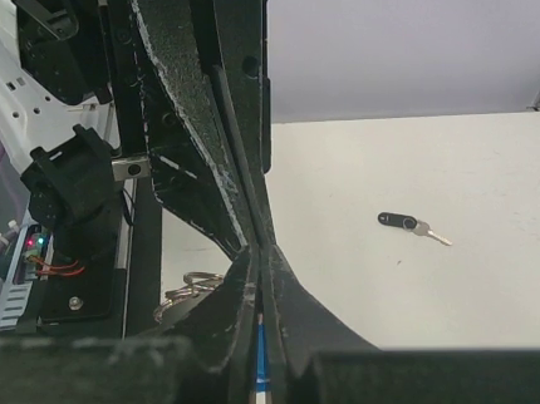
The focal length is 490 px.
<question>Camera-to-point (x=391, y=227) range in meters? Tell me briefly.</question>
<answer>That's 0.607 metres.</answer>
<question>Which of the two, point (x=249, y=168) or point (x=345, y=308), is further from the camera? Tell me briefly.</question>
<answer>It's point (x=345, y=308).</answer>
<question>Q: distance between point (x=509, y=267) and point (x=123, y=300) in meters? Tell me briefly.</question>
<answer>Close to 0.433 metres.</answer>
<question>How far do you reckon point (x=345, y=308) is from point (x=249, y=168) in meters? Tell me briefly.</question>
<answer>Roughly 0.367 metres.</answer>
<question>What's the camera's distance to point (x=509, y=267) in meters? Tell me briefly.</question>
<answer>It's 0.567 metres away.</answer>
